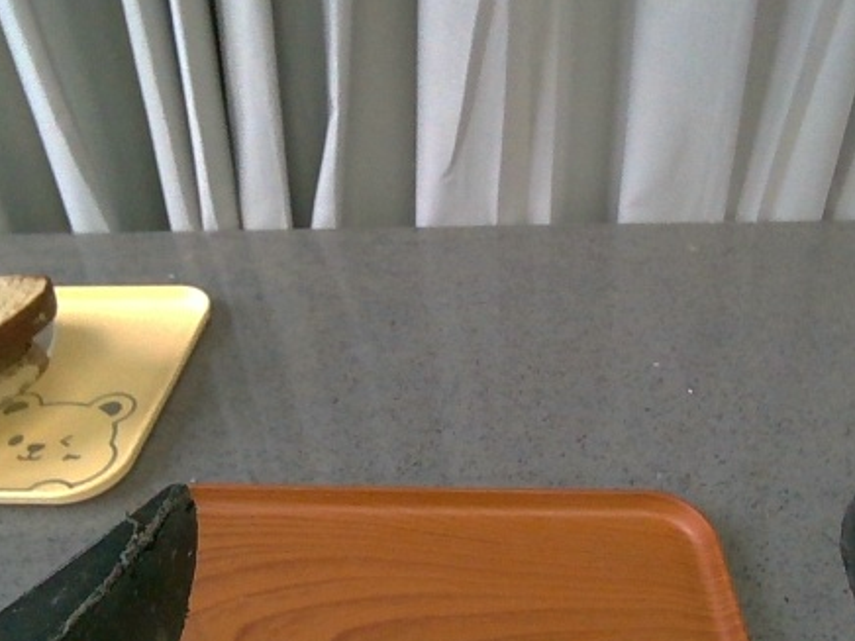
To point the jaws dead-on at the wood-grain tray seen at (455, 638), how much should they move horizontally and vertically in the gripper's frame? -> 0.9 cm to the left, 23.1 cm down.
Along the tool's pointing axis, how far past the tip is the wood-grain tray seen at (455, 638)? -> 16.5 cm.
